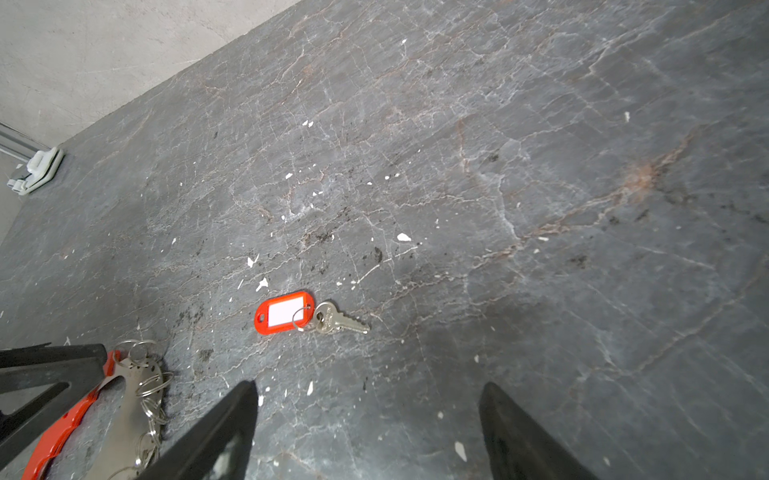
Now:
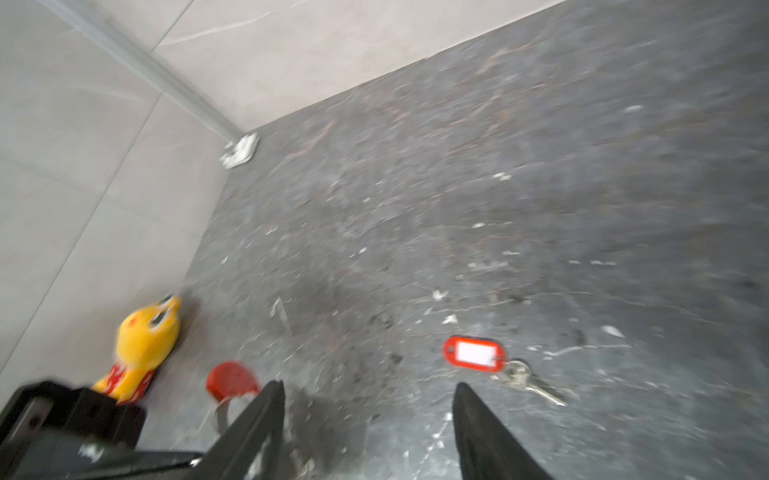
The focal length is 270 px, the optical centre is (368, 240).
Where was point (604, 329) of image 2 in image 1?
[397, 238]
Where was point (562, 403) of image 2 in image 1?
[367, 331]
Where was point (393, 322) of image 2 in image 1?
[203, 311]
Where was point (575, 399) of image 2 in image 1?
[378, 321]
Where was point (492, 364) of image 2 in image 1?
[301, 317]
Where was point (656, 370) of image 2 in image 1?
[438, 261]
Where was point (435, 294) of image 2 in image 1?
[248, 262]
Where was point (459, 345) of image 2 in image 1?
[269, 309]
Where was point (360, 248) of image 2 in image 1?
[171, 239]
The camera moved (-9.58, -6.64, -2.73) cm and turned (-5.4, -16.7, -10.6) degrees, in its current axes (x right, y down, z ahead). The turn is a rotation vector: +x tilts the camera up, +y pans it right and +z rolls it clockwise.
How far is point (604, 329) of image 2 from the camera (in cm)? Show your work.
In image 1: (397, 238)
Lens distortion: small
Without the rotation = (397, 238) rotated by (5.4, 16.7, 10.6) degrees = (484, 225)
Parallax in x = 484 - 604 = -120 px
Pixels from centre = 484 - 368 = 116 px
Depth = (focal length * move right - pixels from centre * move ahead) / parallax = (270 * (-9.58) - 116 * (-2.73)) / (-120) = (-2586.6 - (-316.68)) / (-120) = -2269.92 / (-120) = 18.9 cm
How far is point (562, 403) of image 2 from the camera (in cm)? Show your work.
In image 1: (367, 331)
Lens distortion: small, but non-square pixels can throw off triangulation
Estimated depth: about 18.5 cm
